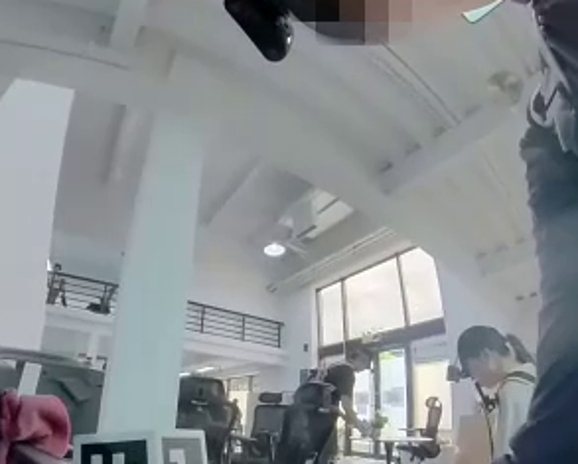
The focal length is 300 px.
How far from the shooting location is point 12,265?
1706mm

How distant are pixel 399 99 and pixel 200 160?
4.413 ft

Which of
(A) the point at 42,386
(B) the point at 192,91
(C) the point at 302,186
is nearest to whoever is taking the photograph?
(A) the point at 42,386

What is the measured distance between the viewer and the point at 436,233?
2795 mm

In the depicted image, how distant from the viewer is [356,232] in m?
6.593

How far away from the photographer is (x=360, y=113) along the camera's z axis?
79.17 inches

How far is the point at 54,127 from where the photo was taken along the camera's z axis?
2175 mm

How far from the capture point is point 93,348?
496.8 centimetres

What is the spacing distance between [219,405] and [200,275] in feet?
18.535

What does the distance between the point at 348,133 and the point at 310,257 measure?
5371mm

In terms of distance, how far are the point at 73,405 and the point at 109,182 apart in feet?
20.292

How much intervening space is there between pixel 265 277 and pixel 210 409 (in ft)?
21.317

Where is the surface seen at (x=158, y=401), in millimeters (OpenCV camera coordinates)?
(-350, 464, 680)

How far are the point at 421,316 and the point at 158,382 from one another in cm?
587.1

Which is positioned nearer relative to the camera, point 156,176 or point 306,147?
point 156,176

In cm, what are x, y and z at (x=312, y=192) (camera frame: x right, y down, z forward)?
(46.1, -76.6, 621.7)

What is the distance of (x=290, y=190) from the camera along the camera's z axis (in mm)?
6323

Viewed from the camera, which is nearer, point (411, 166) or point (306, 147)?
point (306, 147)

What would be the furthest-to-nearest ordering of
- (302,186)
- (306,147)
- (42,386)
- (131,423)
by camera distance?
(302,186)
(306,147)
(42,386)
(131,423)

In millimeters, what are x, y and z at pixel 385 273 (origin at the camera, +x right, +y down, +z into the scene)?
(2099, 818, 6682)

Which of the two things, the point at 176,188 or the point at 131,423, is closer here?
the point at 131,423

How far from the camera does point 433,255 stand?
2.804m

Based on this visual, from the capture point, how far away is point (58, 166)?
8.770 feet
